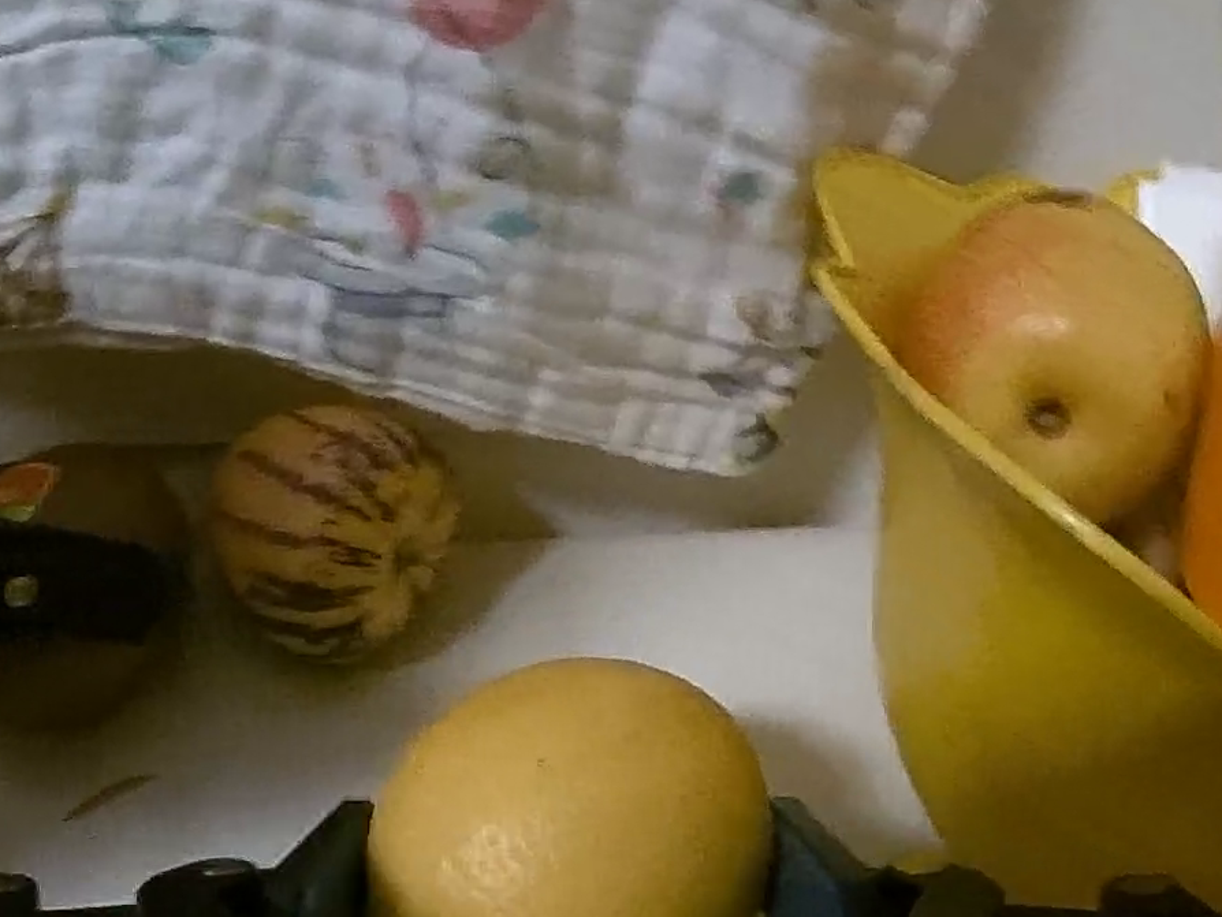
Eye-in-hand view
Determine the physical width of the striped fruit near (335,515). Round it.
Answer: 5 cm
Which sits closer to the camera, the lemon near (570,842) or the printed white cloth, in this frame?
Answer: The lemon
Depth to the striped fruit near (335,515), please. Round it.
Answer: 19 cm
